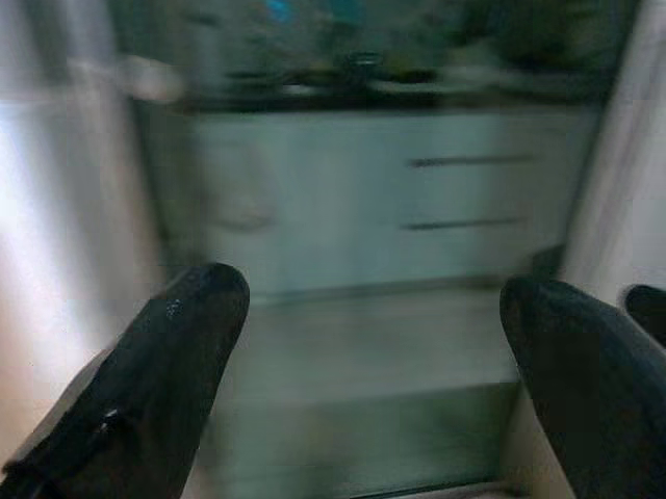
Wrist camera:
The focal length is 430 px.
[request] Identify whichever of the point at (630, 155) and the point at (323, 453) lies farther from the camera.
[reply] the point at (323, 453)
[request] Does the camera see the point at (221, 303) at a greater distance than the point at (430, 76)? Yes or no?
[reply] no
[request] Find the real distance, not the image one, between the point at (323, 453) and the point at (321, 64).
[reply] 81.8 cm
